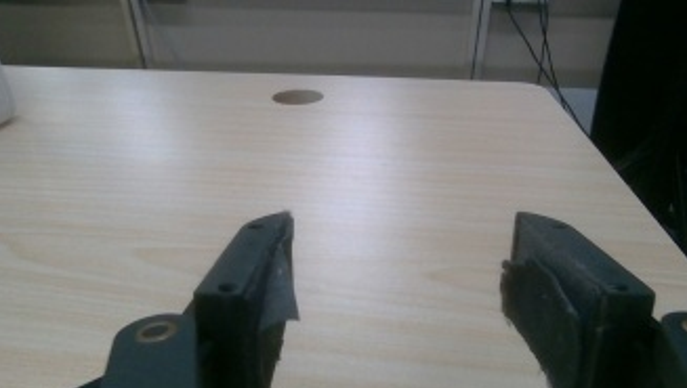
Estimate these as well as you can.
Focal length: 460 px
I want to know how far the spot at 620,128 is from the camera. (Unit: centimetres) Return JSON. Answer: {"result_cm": 125.1}
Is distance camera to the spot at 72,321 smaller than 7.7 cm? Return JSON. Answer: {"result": false}
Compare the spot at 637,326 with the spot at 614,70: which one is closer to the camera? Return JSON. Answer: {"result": "spot at 637,326"}
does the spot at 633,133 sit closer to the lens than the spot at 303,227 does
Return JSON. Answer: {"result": false}
